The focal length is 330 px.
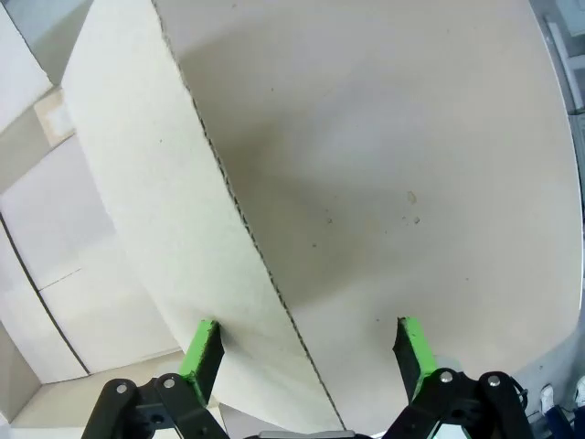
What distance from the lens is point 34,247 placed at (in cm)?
28.7

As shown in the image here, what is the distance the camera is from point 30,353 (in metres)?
0.33

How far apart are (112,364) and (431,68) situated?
0.45 meters

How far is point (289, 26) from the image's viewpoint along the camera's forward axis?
0.24 meters

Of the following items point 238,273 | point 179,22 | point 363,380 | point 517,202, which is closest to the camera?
point 238,273

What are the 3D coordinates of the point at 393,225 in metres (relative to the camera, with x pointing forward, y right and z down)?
(0.285, 0.089, -0.003)

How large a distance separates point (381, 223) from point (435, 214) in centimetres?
5.3

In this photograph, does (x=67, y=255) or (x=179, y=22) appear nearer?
(x=179, y=22)

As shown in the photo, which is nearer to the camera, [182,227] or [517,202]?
[182,227]

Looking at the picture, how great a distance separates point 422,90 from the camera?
0.26m

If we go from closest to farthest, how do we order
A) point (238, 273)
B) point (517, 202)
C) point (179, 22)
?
point (238, 273) < point (179, 22) < point (517, 202)

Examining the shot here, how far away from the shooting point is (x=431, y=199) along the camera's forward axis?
0.28 meters

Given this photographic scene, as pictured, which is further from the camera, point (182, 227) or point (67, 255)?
point (67, 255)

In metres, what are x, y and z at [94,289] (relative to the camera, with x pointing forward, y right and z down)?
(0.298, -0.208, 0.064)

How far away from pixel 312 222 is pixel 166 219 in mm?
161

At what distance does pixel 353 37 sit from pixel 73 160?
0.918 feet

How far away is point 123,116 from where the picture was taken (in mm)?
128

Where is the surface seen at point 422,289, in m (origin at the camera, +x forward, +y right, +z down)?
(0.300, 0.126, 0.059)

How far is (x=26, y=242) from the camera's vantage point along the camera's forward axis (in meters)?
0.29

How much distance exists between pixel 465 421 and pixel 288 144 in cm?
23.4

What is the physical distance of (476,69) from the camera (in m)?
0.25

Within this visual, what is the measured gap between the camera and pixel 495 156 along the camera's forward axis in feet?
0.88
